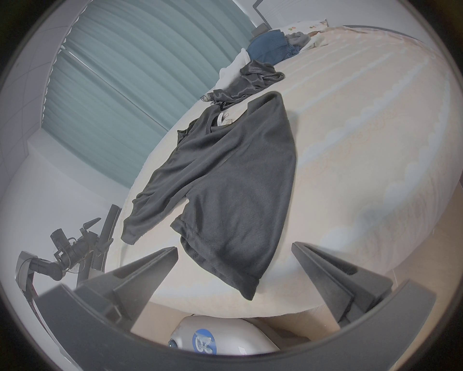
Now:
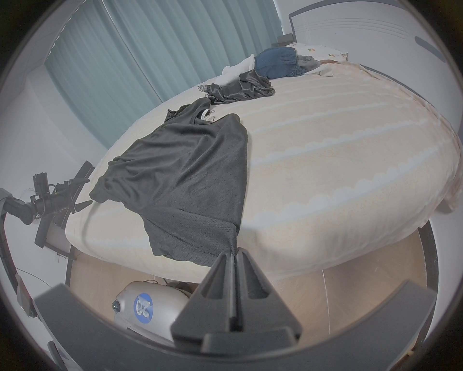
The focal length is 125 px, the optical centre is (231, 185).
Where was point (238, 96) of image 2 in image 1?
[248, 91]
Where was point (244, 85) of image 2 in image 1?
[250, 78]
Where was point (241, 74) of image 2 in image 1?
[241, 70]
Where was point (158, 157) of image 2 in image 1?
[185, 180]
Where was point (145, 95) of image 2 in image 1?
[149, 129]
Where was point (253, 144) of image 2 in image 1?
[300, 129]
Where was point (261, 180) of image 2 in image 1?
[340, 168]
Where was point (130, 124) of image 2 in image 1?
[144, 160]
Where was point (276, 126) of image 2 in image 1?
[314, 103]
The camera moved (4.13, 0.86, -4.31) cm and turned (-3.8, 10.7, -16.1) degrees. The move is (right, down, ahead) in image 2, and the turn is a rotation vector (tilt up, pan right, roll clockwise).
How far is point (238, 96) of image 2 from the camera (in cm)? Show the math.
Match in image 1: (248, 91)
Lens distortion: too large to triangulate
Depth: about 30.7 cm
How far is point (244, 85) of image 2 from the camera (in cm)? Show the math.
Match in image 1: (250, 78)
Lens distortion: too large to triangulate
Depth: about 28.7 cm
